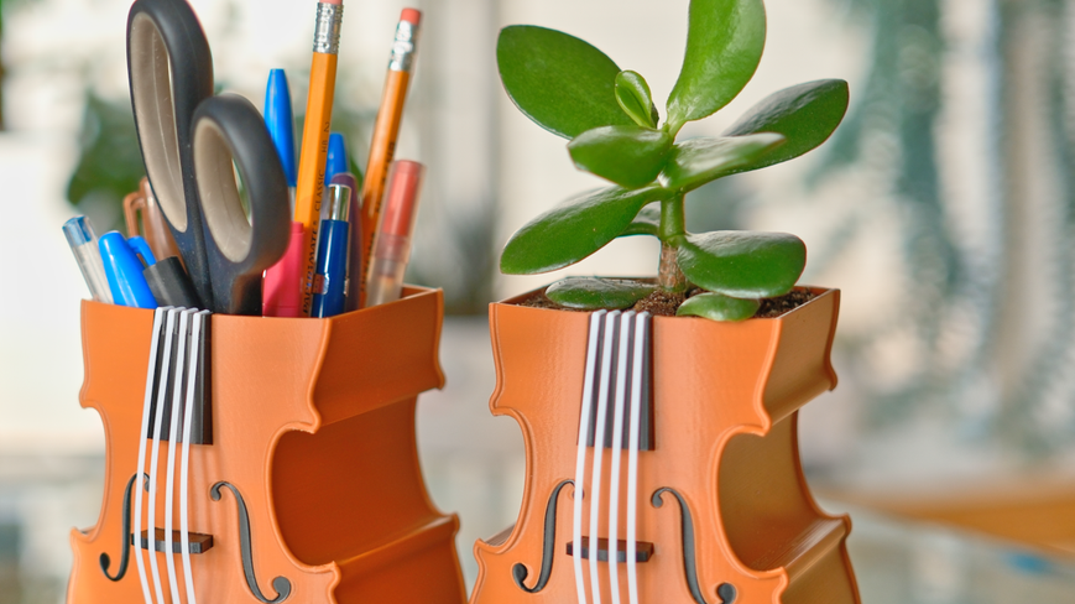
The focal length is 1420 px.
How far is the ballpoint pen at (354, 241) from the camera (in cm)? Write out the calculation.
Opposite edges: (341, 171), (360, 305)
Physical size parallel to the image plane ≈ 4.4 cm
Apparent size = √((360 − 341)² + (305 − 171)²) = 135 px
Distance from the camera = focal length × physical size ÷ apparent size = 1420 × 4.4 ÷ 135 = 46.3 cm
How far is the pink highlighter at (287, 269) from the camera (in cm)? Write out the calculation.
Opposite edges: (293, 222), (284, 317)
Physical size parallel to the image plane ≈ 3.1 cm
Apparent size = √((293 − 284)² + (317 − 222)²) = 95 px
Distance from the camera = focal length × physical size ÷ apparent size = 1420 × 3.1 ÷ 95 = 46.3 cm
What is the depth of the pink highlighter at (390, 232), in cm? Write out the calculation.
Opposite edges: (410, 160), (379, 304)
Physical size parallel to the image plane ≈ 5.1 cm
Apparent size = √((410 − 379)² + (304 − 160)²) = 147 px
Distance from the camera = focal length × physical size ÷ apparent size = 1420 × 5.1 ÷ 147 = 49.3 cm
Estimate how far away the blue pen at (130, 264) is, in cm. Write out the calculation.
Opposite edges: (113, 230), (137, 307)
Physical size parallel to the image plane ≈ 2.7 cm
Apparent size = √((137 − 113)² + (307 − 230)²) = 81 px
Distance from the camera = focal length × physical size ÷ apparent size = 1420 × 2.7 ÷ 81 = 47.3 cm
